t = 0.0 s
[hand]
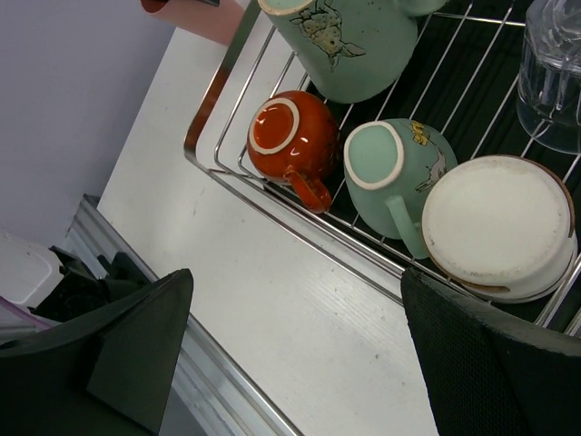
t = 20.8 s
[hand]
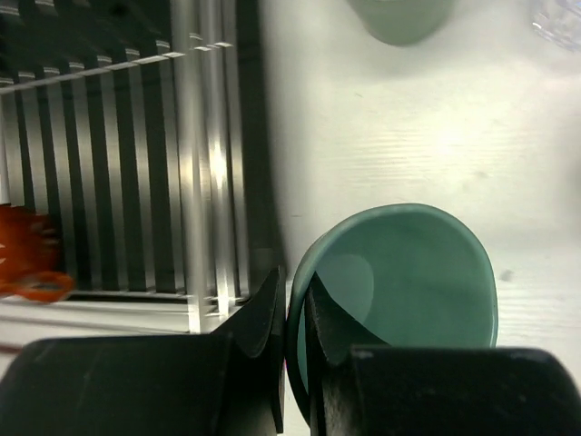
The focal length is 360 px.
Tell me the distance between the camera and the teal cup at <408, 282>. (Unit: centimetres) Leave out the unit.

16.1

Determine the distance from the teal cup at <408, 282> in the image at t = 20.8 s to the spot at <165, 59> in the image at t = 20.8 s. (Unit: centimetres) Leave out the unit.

29.1

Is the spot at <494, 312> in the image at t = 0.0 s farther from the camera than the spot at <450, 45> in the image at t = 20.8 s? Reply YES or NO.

NO

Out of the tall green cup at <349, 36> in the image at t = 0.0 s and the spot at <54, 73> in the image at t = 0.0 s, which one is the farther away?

spot at <54, 73> in the image at t = 0.0 s

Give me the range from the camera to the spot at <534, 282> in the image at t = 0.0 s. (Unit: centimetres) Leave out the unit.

17.2

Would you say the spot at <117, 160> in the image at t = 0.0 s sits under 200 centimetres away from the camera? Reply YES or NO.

YES

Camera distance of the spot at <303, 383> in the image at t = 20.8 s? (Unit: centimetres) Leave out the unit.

11.2

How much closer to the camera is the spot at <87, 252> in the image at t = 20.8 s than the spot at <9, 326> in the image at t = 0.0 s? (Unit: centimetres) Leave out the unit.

30.2

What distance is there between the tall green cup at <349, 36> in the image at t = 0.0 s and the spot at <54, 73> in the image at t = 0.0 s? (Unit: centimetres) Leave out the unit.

54.5

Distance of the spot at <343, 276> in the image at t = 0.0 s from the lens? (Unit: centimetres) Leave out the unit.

36.7

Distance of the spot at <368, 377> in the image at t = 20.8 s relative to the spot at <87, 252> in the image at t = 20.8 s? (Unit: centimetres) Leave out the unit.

38.4

